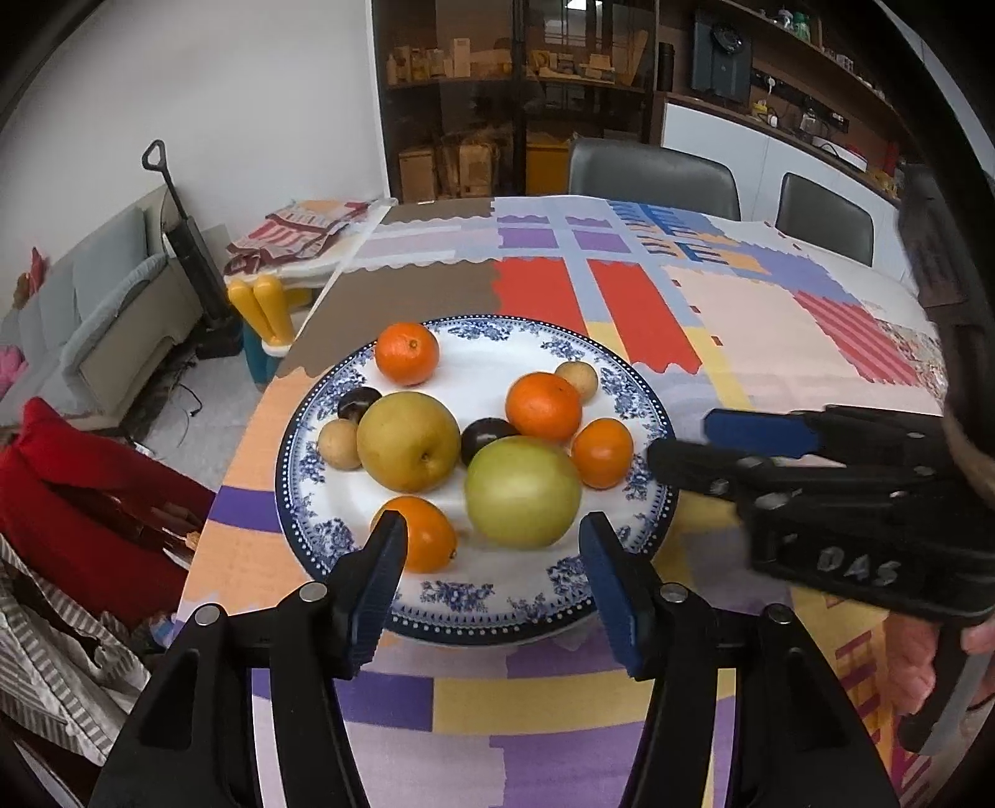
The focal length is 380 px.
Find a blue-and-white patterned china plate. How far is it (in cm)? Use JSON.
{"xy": [495, 596], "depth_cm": 14.5}
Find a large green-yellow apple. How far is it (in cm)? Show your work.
Pixel: (405, 436)
Edges: (356, 441), (459, 441)
Size in pixels = 459 - 356 = 103 px
Real size ≈ 4.8 cm
Depth = focal length × real size / size in pixels = 380 × 4.8 / 103 = 17.7 cm
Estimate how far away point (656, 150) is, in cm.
53.7
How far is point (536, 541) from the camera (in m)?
0.15
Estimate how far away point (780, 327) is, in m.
0.30
